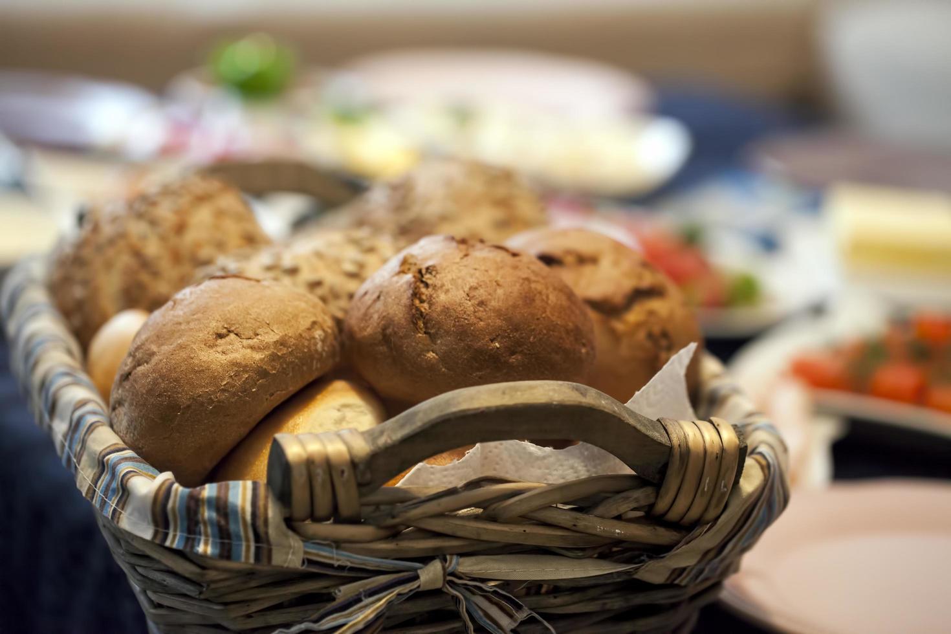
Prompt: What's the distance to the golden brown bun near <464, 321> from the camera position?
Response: 44.5 cm

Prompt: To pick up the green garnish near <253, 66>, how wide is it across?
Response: 7.0 cm

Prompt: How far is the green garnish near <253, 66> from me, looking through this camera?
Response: 112.1 cm

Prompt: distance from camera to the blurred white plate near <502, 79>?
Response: 133.5 cm

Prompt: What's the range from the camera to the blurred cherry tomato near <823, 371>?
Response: 65.8 cm

